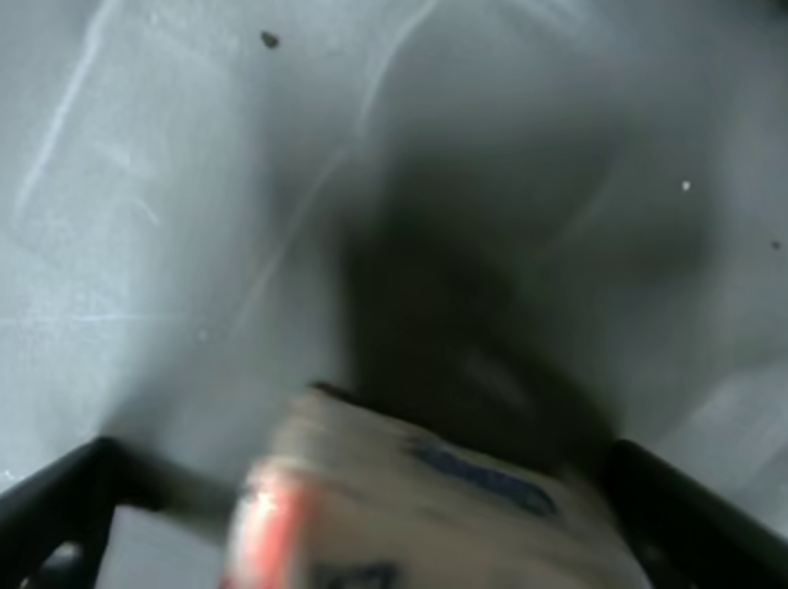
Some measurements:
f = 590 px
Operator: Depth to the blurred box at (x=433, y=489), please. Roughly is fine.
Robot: roughly 8 centimetres
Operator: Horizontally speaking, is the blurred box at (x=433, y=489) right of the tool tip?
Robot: yes
